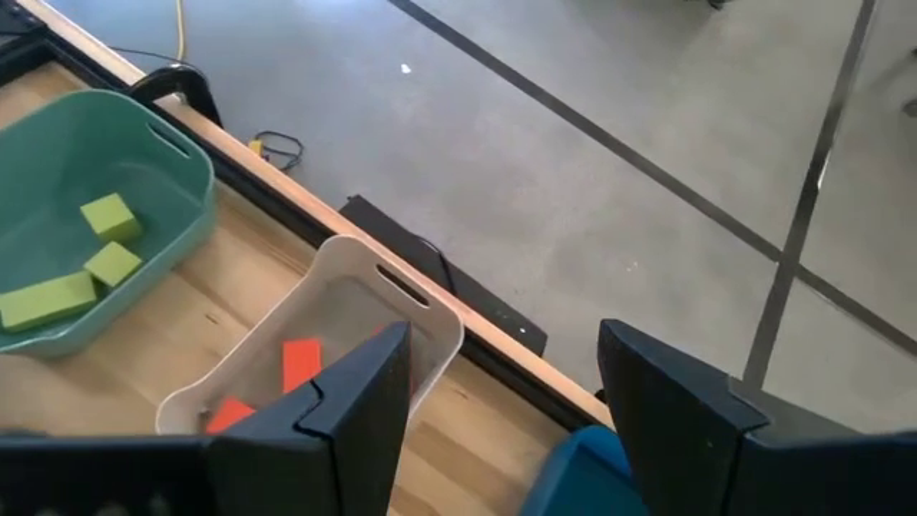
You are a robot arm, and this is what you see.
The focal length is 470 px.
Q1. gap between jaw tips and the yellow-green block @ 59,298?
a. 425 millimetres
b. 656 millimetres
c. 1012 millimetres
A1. a. 425 millimetres

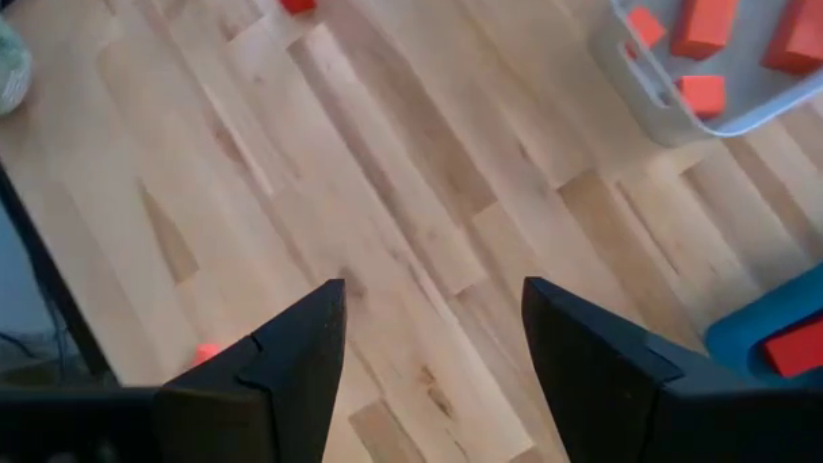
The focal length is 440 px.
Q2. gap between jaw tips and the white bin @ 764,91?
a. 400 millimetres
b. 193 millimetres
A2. a. 400 millimetres

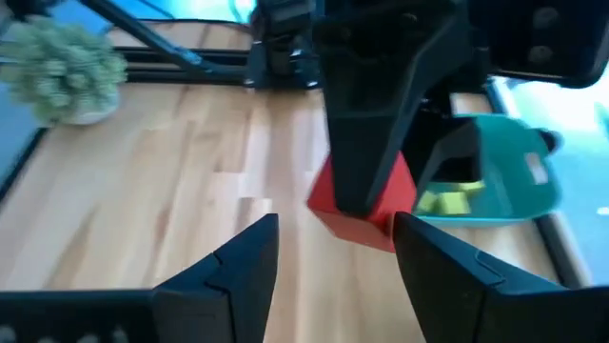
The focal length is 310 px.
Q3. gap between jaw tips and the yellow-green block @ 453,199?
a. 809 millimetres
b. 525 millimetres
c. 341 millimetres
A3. c. 341 millimetres

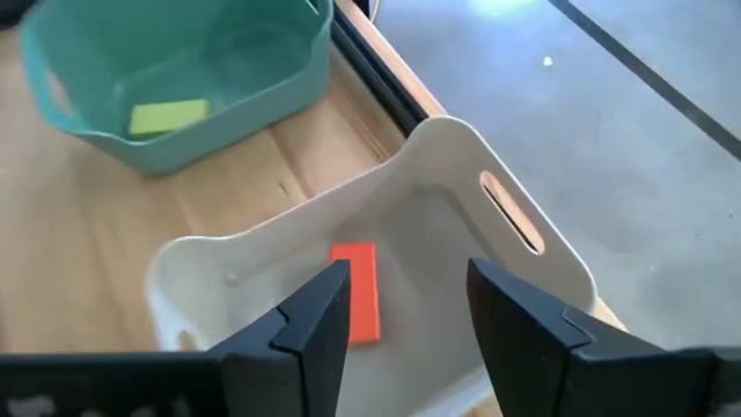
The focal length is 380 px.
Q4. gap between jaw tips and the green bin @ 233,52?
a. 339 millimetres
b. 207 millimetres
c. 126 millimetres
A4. a. 339 millimetres

